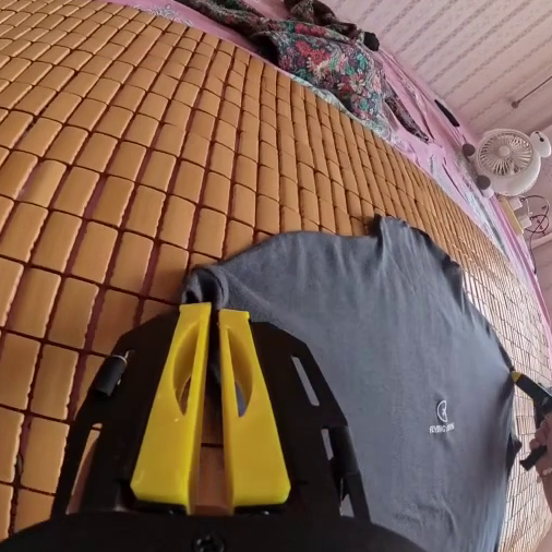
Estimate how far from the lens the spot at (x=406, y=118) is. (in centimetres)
73.5 cm
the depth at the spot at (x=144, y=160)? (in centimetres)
22.8 cm
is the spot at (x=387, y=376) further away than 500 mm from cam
no
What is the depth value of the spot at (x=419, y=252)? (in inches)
17.0 in
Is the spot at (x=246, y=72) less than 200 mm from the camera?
no
